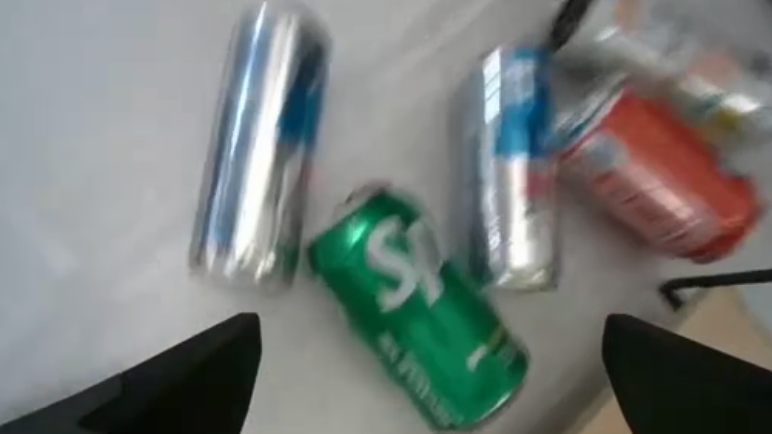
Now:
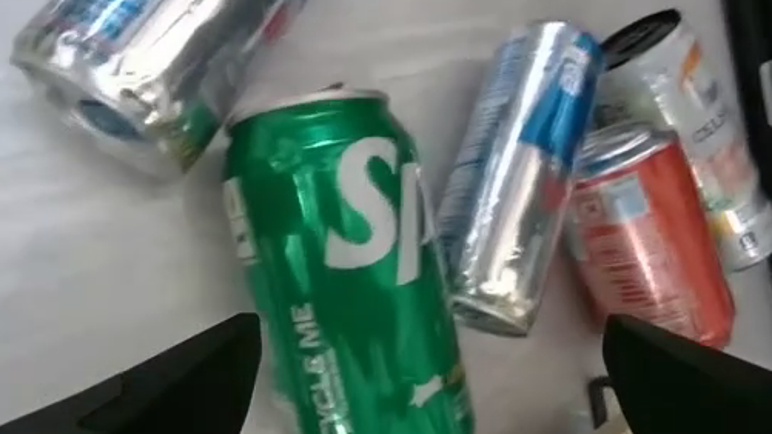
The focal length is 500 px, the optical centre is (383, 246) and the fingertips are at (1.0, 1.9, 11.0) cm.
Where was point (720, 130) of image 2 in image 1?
[684, 44]
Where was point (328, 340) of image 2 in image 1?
[405, 348]
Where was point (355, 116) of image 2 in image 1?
[369, 211]
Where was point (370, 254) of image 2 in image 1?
[405, 293]
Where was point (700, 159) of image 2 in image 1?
[679, 73]
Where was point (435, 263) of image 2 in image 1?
[456, 276]
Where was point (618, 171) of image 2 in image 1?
[591, 132]
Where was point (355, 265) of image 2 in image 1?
[399, 302]
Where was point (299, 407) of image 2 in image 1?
[409, 391]
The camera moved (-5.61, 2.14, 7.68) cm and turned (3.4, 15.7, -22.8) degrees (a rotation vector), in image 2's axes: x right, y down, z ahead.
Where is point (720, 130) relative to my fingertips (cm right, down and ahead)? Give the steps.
In image 1: (684, 44)
Lens distortion: small
With the camera's turn undone = (684, 44) rotated by (-3.4, -15.7, 22.8) degrees = (560, 188)
Disparity in x = 560 - 720 = -160 px
Pixels from centre = 560 - 383 = 177 px
Depth = (focal length * move right - pixels from centre * move ahead) / disparity = (500 * (-5.61) - 177 * 7.68) / (-160) = (-2805 - 1359.36) / (-160) = -4164.36 / (-160) = 26.0 cm
Right of the camera: about 17.7 cm
Down from the camera: about -6.1 cm
From the fingertips = (right, down, depth) - fingertips = (17.7, -6.1, 26.0) - (1.0, 1.9, 11.0) = (16.7, -8.0, 15.0) cm
Is that point where the fingertips would close? no
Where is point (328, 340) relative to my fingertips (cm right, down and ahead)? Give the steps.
In image 1: (405, 348)
Lens distortion: small
With the camera's turn undone = (405, 348) rotated by (-3.4, -15.7, 22.8) degrees = (219, 356)
Disparity in x = 219 - 328 = -109 px
Pixels from centre = 219 - 383 = -164 px
Depth = (focal length * move right - pixels from centre * move ahead) / disparity = (500 * (-5.61) - (-164) * 7.68) / (-109) = (-2805 - (-1259.52)) / (-109) = -1545.48 / (-109) = 14.2 cm
Right of the camera = (x - centre x) * depth / focal length = (328 - 383) * 14.2 / 500 = -1.6 cm
Down from the camera = (y - centre y) * depth / focal length = (340 - 246) * 14.2 / 500 = 2.7 cm
From the fingertips = (right, down, depth) - fingertips = (-1.6, 2.7, 14.2) - (1.0, 1.9, 11.0) = (-2.6, 0.8, 3.2) cm
Is that point where the fingertips would close? no
